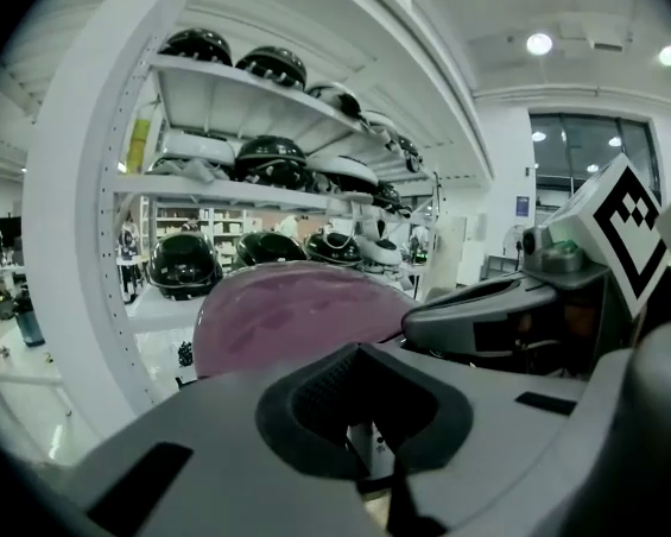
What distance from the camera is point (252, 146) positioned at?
57.8 centimetres

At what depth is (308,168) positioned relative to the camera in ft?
2.688

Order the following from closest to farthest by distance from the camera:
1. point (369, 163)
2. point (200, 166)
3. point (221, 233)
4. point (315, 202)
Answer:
point (200, 166)
point (315, 202)
point (369, 163)
point (221, 233)

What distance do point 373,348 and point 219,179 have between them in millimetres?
625

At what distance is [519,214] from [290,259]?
15.514ft

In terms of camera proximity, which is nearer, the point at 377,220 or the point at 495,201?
the point at 377,220

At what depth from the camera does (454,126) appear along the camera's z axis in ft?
4.676

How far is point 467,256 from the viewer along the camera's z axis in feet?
11.347

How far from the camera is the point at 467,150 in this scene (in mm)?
1855

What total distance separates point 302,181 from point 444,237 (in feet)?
13.509

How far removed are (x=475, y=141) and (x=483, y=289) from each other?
124.17 inches

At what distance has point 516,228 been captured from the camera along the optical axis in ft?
8.405

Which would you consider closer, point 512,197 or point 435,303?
point 435,303

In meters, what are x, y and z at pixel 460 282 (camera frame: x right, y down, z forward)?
(2.855, 0.358, 3.577)

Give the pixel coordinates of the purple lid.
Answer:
(295,316)

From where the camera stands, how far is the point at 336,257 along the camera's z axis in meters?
0.979

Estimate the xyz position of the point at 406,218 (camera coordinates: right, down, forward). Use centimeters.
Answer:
(44.9, -31.9, 105.1)

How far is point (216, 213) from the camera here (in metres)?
4.039
